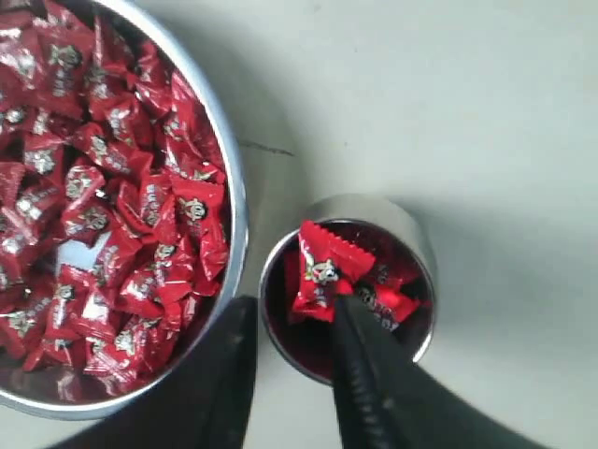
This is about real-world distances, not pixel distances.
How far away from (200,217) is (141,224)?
0.109ft

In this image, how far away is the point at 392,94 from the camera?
0.747ft

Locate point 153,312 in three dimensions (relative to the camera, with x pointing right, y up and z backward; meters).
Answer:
(-0.079, -0.059, -0.254)

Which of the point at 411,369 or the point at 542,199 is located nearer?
the point at 411,369

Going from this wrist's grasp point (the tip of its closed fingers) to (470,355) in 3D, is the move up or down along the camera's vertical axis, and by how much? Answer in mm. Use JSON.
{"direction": "down", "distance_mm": 46}

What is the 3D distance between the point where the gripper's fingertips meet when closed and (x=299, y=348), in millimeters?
71

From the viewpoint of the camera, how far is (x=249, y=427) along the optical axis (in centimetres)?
27.5

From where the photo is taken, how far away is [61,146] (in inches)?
9.89

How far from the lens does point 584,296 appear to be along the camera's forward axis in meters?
0.223

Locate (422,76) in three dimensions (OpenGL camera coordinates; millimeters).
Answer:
(60, 62, -223)

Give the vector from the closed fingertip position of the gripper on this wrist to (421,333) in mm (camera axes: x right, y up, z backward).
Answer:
(46, -16, -50)

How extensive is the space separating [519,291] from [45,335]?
10.45 inches

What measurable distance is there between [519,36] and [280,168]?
129mm

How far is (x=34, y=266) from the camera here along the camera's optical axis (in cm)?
28.3

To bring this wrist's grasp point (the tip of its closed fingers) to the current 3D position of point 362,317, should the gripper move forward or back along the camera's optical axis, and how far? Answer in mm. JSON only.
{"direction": "back", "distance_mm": 19}

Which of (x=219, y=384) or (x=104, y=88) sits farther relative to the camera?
(x=104, y=88)

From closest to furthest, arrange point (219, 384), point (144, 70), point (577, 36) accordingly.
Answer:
point (219, 384) < point (577, 36) < point (144, 70)

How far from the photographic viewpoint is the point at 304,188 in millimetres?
245

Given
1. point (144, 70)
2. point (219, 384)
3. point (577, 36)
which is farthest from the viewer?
point (144, 70)

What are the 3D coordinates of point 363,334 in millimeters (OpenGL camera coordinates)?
(13, -26, -94)

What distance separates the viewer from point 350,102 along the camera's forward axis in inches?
9.16

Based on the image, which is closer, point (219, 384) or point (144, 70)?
point (219, 384)

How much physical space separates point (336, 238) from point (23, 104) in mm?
207

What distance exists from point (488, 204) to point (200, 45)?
169 millimetres

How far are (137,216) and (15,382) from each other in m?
0.124

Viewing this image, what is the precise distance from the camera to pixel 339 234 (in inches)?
7.10

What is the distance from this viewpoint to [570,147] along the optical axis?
0.703 feet
